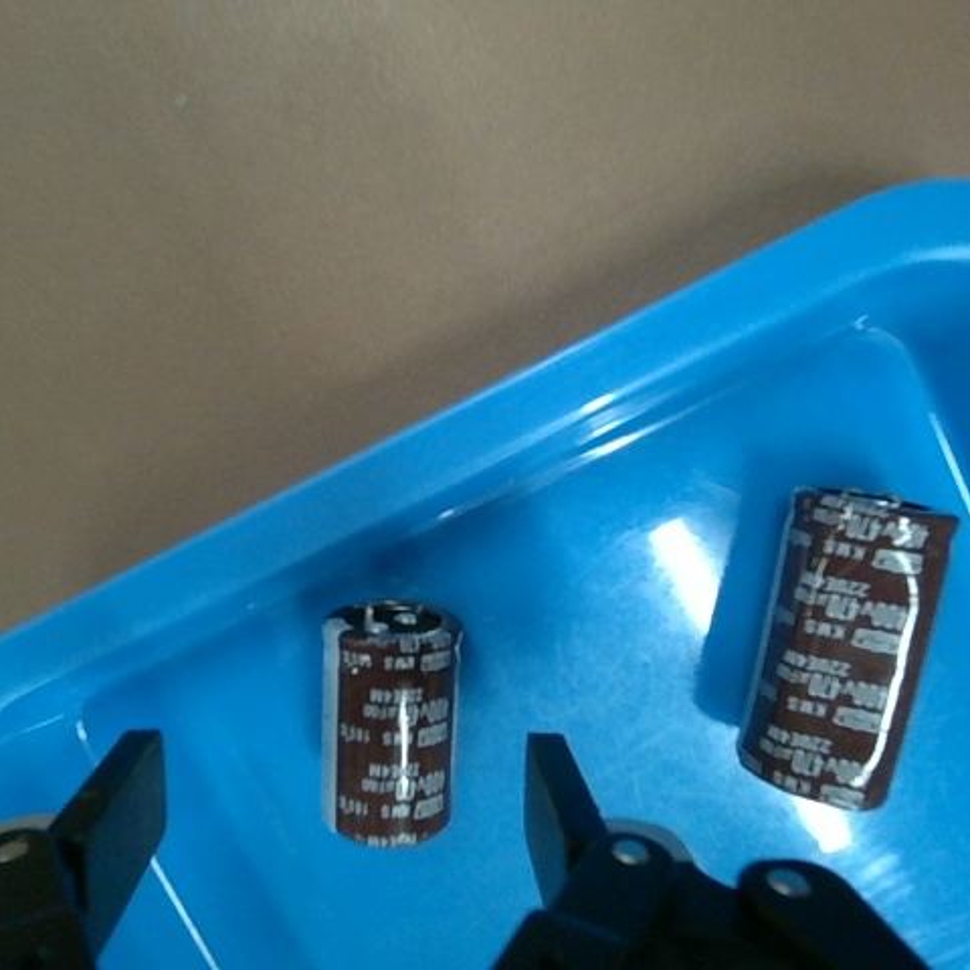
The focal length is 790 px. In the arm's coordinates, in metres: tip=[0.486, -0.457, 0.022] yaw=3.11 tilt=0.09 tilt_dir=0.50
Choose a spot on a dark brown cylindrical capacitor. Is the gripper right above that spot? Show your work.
Dark brown cylindrical capacitor: pixel (863, 556)
Going straight down, the gripper lands at: (343, 789)
Gap right in the picture ≈ 0.102 m
Gap up in the picture ≈ 0.050 m
Picture right, in the arm's axes = (cos(yaw), sin(yaw)) = (cos(3.11), sin(3.11)) = (-1.000, 0.032)
Picture up, in the arm's axes = (-sin(yaw), cos(yaw)) = (-0.032, -1.000)
Move = gap right * picture right + gap up * picture up = 0.102 * (-1.000, 0.032) + 0.050 * (-0.032, -1.000) = (-0.104, -0.047) m
Goal = tip + move = (0.486, -0.457) + (-0.104, -0.047) = (0.382, -0.504) m
Length of the move = sqrt((-0.104)^2 + (-0.047)^2) = 0.114 m
Lined up (within 0.02 m)? 0.114 >= 0.02, so no
